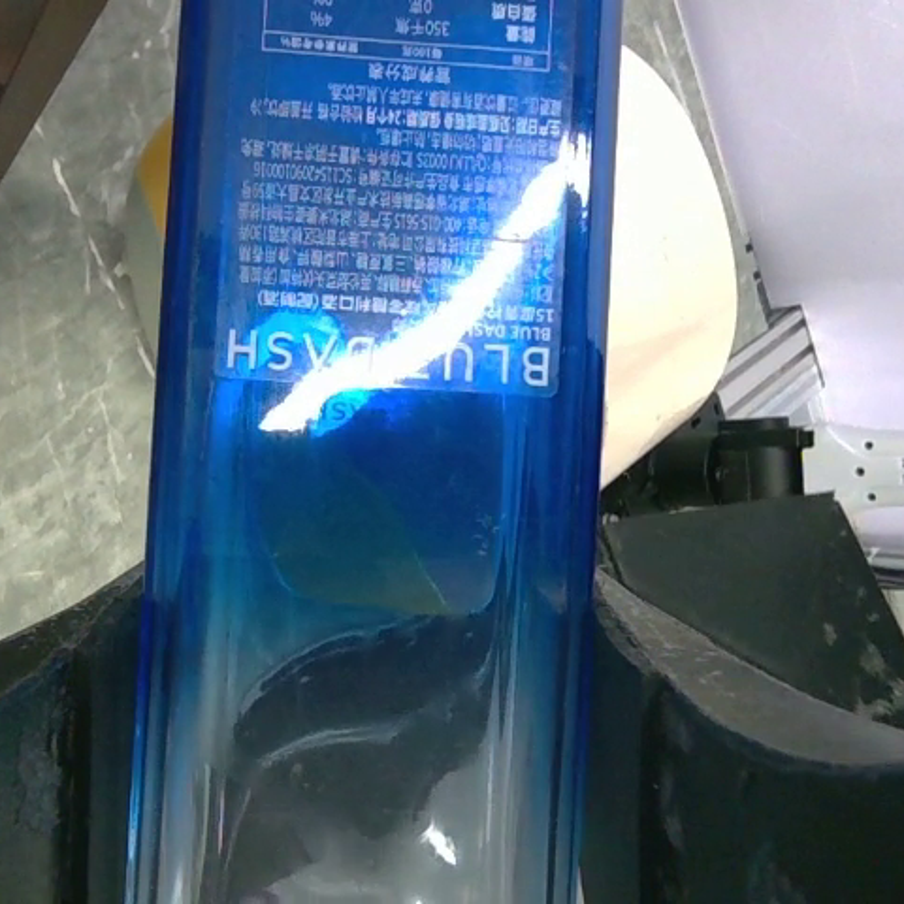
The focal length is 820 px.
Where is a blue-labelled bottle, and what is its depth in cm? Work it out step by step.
Location: (375, 443)
Edge pixels: (155, 440), (597, 462)
Apparent span = sqrt((597 - 155)^2 + (462 - 440)^2) = 443 px
Actual span: about 5.6 cm
Distance from the camera = focal length * actual span / apparent span = 820 * 5.6 / 443 = 10.4 cm
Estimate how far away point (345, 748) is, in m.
0.102
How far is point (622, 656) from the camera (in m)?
0.092
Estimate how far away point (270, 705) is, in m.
0.102
